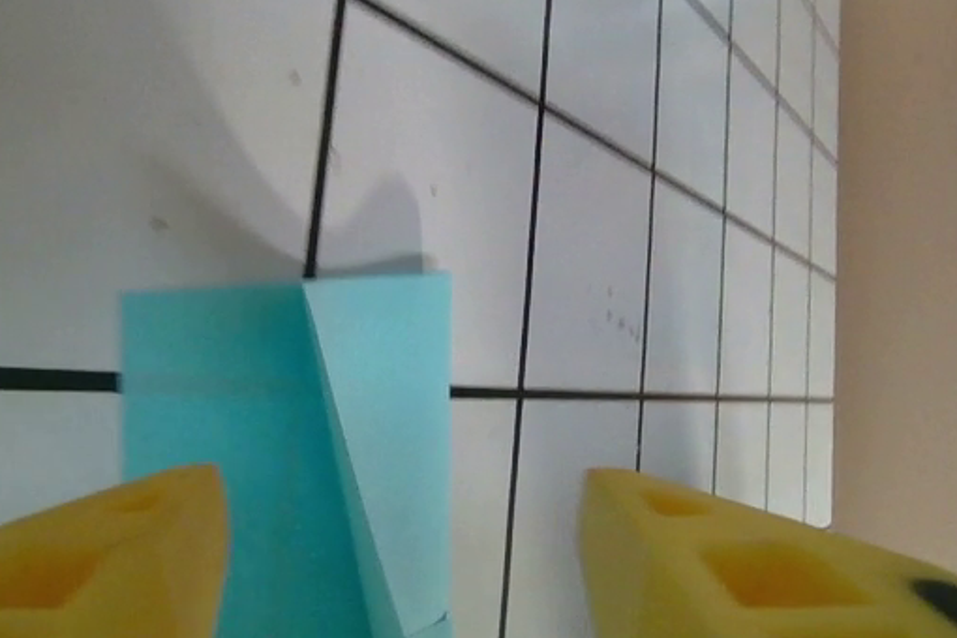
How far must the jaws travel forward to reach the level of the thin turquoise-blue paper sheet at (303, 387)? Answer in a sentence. The thin turquoise-blue paper sheet is 7.2 cm ahead.
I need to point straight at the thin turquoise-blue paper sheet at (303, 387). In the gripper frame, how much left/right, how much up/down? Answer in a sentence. Move the gripper 2.2 cm to the left and 3.8 cm down.
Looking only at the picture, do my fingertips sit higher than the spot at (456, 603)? Yes.
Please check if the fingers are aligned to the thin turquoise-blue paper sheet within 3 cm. No.
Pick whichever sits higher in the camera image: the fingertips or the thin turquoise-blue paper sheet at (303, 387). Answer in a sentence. The thin turquoise-blue paper sheet at (303, 387) is higher in the camera image.
